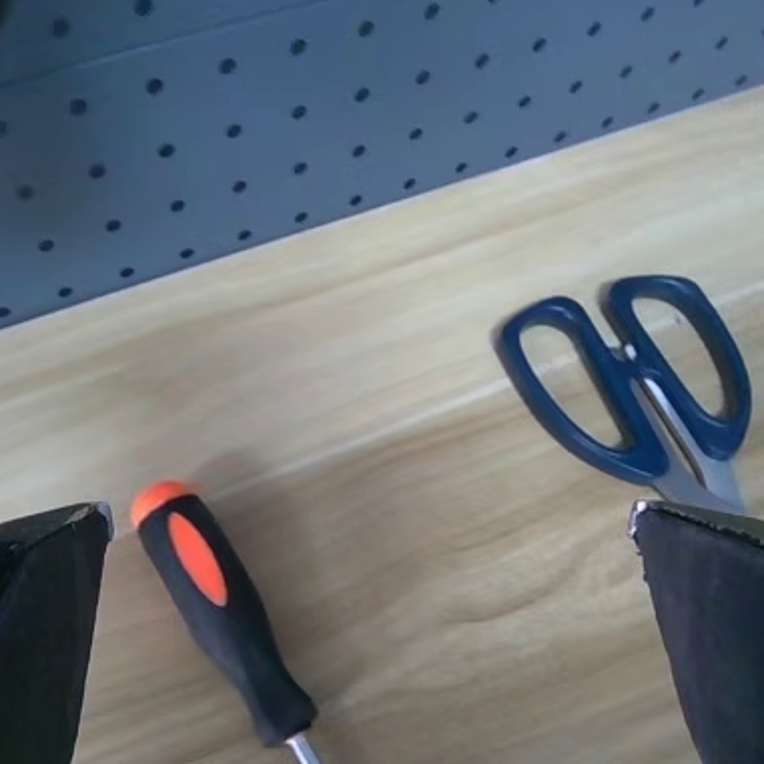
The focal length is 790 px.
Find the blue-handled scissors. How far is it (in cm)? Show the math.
Position in the image: (678, 448)
Edges: (511, 377), (750, 397)
Size in the image = √((750 − 511)² + (397 − 377)²) = 240 px
True size ≈ 8.2 cm
Distance from the camera = focal length × true size ÷ size in the image = 790 × 8.2 ÷ 240 = 27.0 cm
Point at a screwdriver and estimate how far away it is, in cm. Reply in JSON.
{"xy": [201, 570], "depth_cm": 22.3}
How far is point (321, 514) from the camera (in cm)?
25.7
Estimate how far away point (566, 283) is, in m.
0.30
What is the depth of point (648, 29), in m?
0.30
